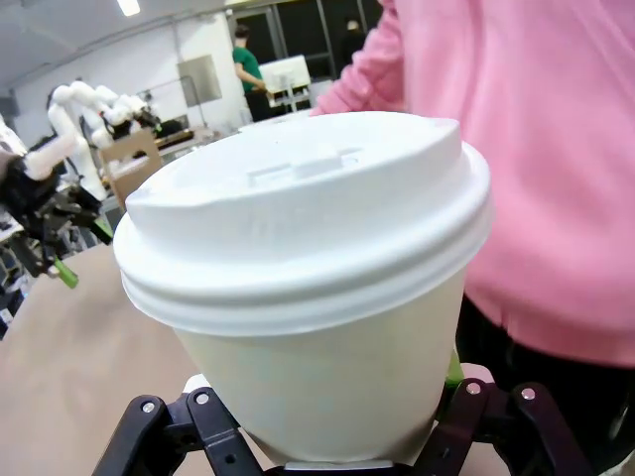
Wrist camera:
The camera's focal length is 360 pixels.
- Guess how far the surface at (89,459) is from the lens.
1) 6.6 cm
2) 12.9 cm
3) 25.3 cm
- 3
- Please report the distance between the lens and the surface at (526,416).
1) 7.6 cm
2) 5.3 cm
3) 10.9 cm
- 1
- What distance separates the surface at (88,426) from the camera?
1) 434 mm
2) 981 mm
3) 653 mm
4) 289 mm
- 4
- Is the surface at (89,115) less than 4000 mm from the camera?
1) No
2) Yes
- 2
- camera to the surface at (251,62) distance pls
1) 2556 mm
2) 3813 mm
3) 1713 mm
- 2
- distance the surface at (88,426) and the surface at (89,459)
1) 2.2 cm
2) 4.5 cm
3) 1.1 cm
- 2
